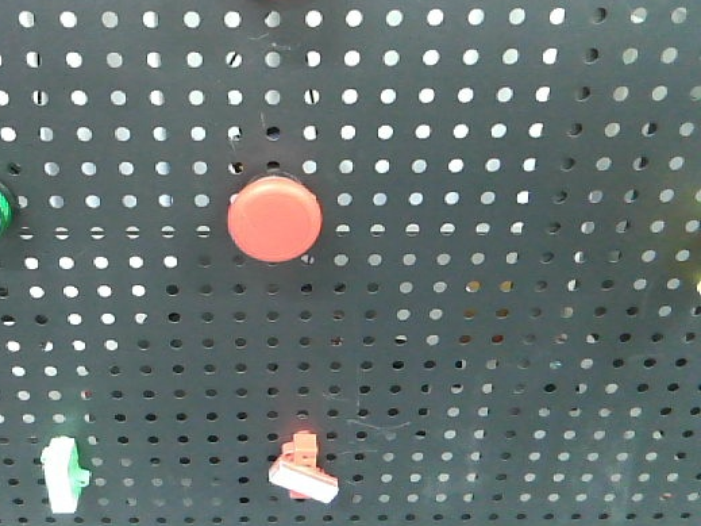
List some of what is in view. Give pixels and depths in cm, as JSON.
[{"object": "black perforated pegboard panel", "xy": [133, 233], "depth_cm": 29.9}]
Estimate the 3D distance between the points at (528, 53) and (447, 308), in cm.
12.5
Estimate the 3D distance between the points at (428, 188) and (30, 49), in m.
0.176
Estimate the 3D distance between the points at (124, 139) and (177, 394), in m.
0.139
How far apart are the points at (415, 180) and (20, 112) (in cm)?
16.9
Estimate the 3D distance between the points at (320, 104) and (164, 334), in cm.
13.7
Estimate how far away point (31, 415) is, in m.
0.349
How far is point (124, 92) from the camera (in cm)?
27.1
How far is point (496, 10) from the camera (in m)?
0.260
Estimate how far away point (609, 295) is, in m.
0.322
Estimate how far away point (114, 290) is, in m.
0.312
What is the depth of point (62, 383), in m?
0.339
